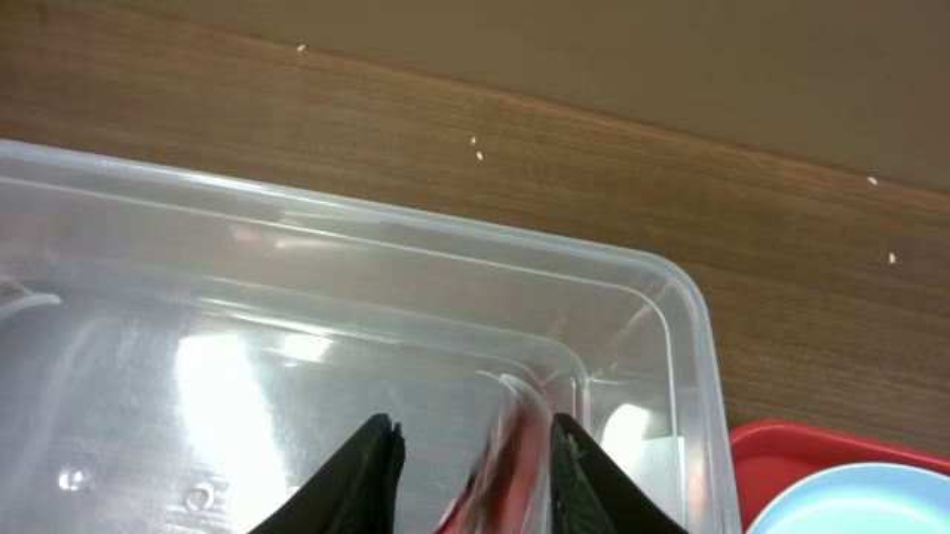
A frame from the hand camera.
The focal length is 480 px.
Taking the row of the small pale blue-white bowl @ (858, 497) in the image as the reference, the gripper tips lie above it.
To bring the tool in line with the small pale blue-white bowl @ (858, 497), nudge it right.
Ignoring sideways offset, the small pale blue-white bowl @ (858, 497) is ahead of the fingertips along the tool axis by 3.0 in.
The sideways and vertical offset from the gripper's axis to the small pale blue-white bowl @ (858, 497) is 6.7 in to the right and 4.4 in down.
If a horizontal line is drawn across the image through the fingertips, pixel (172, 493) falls below it.
